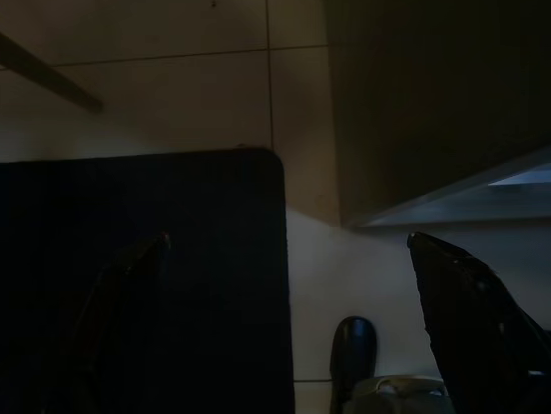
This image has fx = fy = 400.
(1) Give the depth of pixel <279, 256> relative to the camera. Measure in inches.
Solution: 27.0in
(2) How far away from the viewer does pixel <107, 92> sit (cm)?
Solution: 76.3cm
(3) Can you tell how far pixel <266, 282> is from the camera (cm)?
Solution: 68.0cm
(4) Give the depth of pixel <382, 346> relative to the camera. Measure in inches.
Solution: 26.2in
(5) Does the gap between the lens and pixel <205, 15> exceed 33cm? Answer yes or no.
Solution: yes
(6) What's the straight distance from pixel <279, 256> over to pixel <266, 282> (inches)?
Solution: 2.0in
